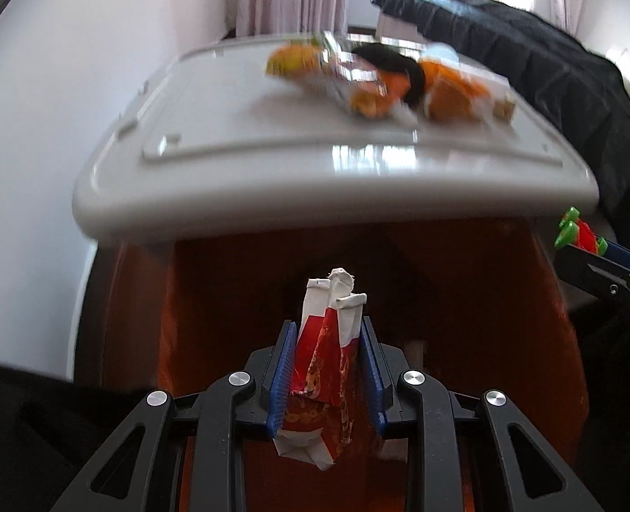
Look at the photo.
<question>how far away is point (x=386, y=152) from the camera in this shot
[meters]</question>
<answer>Roughly 0.208 m.</answer>
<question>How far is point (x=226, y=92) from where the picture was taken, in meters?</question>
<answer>It's about 0.265 m away.</answer>
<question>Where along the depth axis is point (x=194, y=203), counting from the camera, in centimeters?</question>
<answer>Around 16.7 cm.</answer>
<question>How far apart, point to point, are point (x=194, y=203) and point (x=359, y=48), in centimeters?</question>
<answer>About 24.9 cm.</answer>
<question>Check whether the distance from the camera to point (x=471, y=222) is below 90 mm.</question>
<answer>No.</answer>
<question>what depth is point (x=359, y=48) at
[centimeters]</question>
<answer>Approximately 24.3 cm.</answer>
